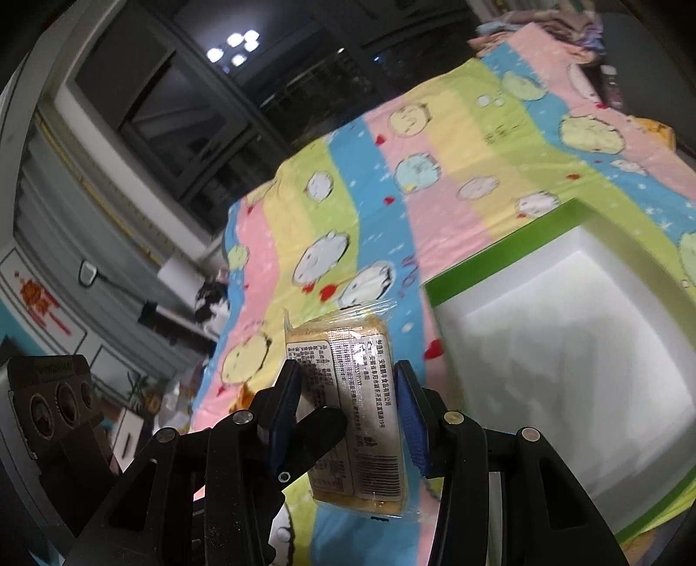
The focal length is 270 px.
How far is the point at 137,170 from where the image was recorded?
1.038 m

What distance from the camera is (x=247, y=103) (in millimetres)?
963

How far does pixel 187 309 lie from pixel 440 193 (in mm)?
1571

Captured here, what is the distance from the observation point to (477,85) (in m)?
0.412

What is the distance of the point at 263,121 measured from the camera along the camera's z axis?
1.032 metres

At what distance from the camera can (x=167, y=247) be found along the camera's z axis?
4.167 ft

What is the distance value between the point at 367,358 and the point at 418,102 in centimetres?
65.9

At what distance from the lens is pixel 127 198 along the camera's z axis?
3.579ft

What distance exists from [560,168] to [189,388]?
4.619 ft

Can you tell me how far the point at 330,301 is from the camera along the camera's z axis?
47.6 centimetres

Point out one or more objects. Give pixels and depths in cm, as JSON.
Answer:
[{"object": "box", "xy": [500, 270], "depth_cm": 25.0}]

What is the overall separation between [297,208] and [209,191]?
92.7 cm

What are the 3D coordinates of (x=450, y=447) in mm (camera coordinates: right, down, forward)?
(33, 47, 70)

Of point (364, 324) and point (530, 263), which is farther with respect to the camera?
point (530, 263)

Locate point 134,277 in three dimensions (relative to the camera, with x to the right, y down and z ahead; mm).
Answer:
(-1328, -129, 1301)

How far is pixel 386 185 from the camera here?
58.6cm

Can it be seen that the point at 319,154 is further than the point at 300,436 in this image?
Yes
